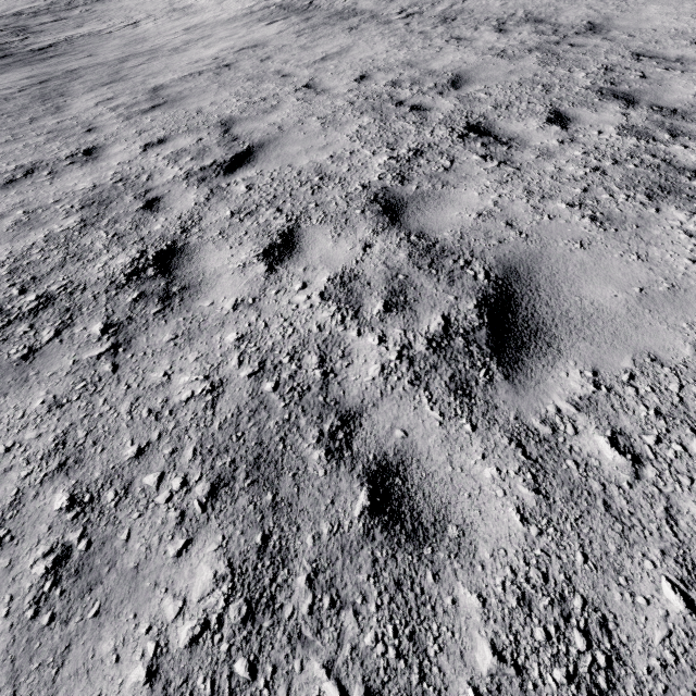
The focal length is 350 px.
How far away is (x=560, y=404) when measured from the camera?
1822 millimetres

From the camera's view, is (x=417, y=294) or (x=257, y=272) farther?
(x=257, y=272)

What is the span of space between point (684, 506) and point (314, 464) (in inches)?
62.9

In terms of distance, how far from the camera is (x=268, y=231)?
332 centimetres

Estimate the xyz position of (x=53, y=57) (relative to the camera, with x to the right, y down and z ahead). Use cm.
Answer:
(-1150, -1138, 1361)

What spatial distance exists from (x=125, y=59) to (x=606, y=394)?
1664 cm

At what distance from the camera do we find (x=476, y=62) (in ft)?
21.6

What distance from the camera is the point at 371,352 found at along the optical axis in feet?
7.17

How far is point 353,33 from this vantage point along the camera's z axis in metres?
9.95

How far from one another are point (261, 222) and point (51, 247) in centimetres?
209

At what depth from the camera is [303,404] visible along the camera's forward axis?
1.98 m

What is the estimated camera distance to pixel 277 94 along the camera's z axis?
671 cm

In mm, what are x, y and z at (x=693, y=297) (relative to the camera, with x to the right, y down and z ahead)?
(2211, -324, 2229)

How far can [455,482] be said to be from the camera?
1.61 meters

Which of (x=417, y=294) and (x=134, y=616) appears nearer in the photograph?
(x=134, y=616)

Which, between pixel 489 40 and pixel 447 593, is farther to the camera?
pixel 489 40

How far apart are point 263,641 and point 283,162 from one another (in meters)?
4.67

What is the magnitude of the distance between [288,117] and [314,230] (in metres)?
3.59

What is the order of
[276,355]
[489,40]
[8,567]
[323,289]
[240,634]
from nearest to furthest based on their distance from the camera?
[240,634], [8,567], [276,355], [323,289], [489,40]

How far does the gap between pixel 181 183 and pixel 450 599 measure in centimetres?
488

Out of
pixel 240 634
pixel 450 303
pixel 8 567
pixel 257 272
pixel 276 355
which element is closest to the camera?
pixel 240 634

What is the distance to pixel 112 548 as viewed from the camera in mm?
1522

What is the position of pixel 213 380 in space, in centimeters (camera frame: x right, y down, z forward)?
(-83, 20, 214)
